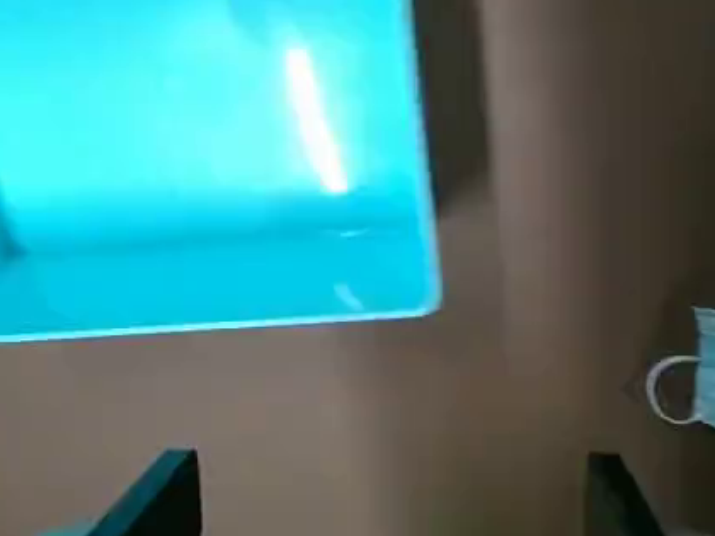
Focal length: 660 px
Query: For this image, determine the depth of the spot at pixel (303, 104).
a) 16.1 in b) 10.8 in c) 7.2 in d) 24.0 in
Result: a
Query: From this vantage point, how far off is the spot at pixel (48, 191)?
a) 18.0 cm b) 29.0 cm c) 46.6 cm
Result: c
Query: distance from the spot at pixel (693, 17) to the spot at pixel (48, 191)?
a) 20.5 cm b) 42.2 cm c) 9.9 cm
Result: b
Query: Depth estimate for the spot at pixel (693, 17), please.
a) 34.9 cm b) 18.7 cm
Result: a
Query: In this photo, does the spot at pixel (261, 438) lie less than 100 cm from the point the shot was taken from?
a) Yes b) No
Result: a
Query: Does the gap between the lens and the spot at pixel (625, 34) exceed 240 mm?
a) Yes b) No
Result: a
